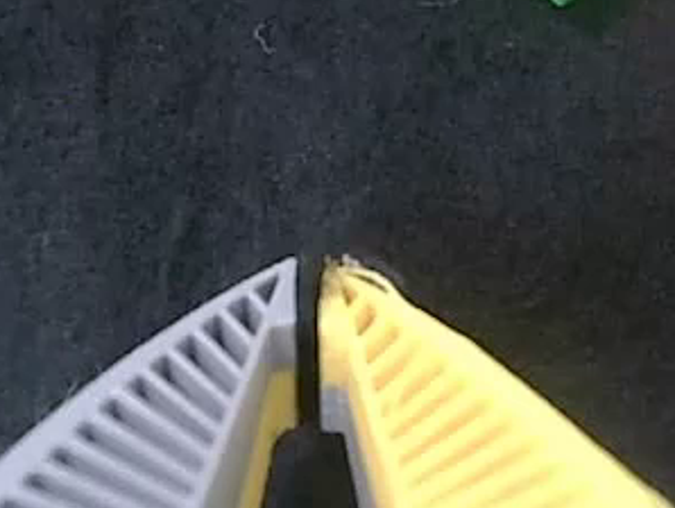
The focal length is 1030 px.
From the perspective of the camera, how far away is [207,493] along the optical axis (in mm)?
92

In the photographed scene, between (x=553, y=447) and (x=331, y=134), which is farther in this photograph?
(x=331, y=134)

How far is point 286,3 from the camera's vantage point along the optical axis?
137 mm

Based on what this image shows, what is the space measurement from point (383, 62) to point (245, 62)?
0.02m

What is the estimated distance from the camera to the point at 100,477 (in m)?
0.10

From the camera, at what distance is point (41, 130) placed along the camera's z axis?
139 millimetres

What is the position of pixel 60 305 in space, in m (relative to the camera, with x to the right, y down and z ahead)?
(-0.037, 0.007, 0.139)

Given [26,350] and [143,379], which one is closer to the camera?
[143,379]

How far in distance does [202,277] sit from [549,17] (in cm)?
5.8

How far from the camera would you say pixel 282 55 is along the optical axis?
0.14m

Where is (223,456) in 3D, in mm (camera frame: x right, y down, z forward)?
(-10, 18, 98)

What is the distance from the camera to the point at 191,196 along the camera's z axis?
0.453 ft

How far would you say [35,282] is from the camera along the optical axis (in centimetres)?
13.9

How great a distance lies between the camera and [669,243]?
0.446 feet

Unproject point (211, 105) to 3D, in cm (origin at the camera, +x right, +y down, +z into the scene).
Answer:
(-1.7, -2.0, 13.8)

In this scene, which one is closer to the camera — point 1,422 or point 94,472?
point 94,472

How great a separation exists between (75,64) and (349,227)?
0.04 metres

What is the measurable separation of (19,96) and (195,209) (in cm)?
2.9

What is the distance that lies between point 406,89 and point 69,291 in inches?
2.05

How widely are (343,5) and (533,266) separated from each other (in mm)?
43

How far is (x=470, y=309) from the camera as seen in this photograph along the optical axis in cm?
13.7
